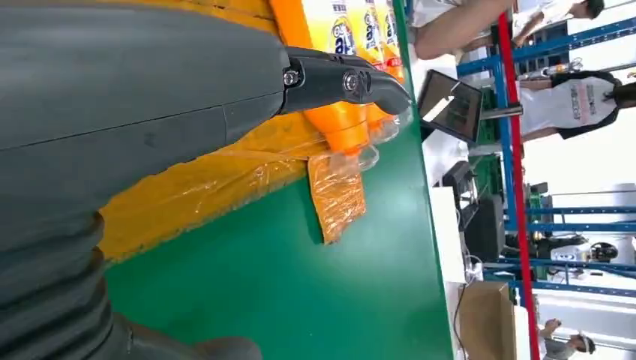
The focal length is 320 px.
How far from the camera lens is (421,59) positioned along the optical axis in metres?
0.784

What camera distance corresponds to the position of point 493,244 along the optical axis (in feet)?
3.275

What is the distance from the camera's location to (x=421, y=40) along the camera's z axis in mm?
753

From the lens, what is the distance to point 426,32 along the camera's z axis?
0.745 m

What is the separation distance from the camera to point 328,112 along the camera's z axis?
35.2cm
